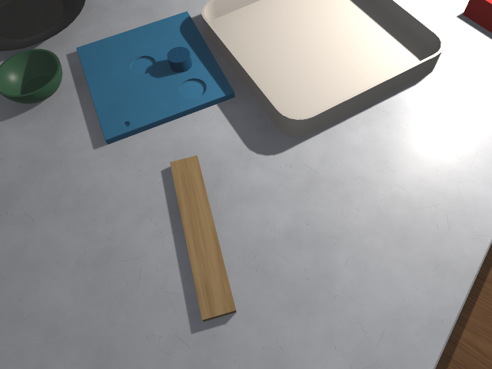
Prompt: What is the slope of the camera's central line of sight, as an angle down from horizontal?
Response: 60 degrees.

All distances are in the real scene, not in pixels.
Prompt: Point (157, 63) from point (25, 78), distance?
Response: 19.1 cm.

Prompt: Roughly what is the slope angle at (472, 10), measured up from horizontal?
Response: 90 degrees.

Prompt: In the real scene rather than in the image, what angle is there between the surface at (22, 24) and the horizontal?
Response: 0 degrees.

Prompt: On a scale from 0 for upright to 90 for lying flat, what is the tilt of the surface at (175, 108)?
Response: 89 degrees.

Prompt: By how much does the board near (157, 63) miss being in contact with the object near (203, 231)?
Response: 6.7 cm.

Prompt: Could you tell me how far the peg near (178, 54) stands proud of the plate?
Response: 1.8 cm.

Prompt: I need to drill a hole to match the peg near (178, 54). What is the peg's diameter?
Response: 3.1 cm.

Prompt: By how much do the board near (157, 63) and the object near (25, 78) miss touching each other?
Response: 2.7 cm.

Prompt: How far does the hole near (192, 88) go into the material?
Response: 0.3 cm.

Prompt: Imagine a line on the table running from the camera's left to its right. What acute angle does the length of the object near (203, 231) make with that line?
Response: 75 degrees.

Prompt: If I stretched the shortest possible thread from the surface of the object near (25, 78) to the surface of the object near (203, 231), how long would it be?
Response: 20.1 cm.

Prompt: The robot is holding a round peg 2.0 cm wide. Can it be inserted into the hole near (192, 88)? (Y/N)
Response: Y.

